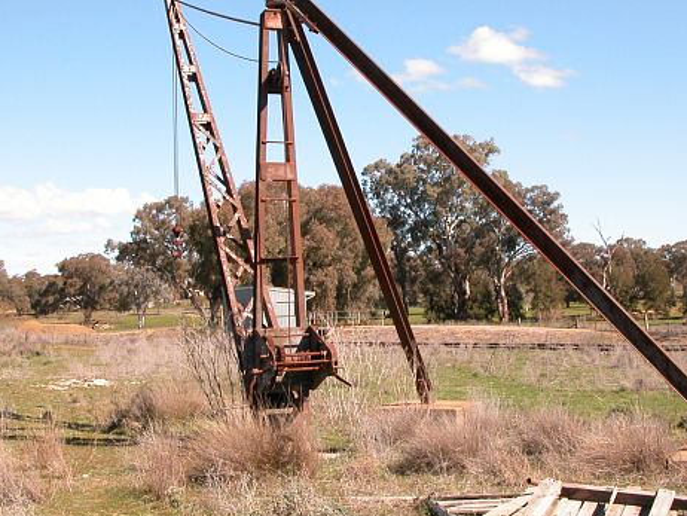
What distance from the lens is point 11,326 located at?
61.2 meters

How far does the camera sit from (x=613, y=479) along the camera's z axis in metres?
11.0

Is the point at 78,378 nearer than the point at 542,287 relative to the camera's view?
Yes

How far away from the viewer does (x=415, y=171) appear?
76.0m

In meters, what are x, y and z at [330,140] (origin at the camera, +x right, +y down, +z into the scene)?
(-0.19, -1.75, 14.84)

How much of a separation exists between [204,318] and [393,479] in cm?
812

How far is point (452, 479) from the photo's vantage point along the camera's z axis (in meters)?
11.5

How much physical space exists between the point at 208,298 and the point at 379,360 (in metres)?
37.7

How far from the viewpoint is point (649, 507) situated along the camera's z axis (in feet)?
28.6

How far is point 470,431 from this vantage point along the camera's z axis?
12.6 metres

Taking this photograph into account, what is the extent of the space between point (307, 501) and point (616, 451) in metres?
3.99

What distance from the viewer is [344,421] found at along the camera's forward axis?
15492 mm

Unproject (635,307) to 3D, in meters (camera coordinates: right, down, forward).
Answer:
(21.35, 3.59, 72.32)

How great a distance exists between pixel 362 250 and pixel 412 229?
1582 cm

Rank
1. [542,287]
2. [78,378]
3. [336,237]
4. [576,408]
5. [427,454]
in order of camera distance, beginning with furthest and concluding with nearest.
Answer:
[542,287] > [336,237] > [78,378] > [576,408] > [427,454]

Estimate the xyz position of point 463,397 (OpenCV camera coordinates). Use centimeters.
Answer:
(248, 289, 2061)

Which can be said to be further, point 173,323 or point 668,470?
point 173,323

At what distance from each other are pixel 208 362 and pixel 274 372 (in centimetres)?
296

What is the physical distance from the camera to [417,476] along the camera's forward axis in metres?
12.0

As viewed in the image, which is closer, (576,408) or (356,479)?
(356,479)

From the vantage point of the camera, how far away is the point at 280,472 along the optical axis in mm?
11937

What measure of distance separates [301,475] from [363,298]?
50050 millimetres

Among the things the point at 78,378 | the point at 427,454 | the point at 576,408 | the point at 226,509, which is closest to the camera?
the point at 226,509
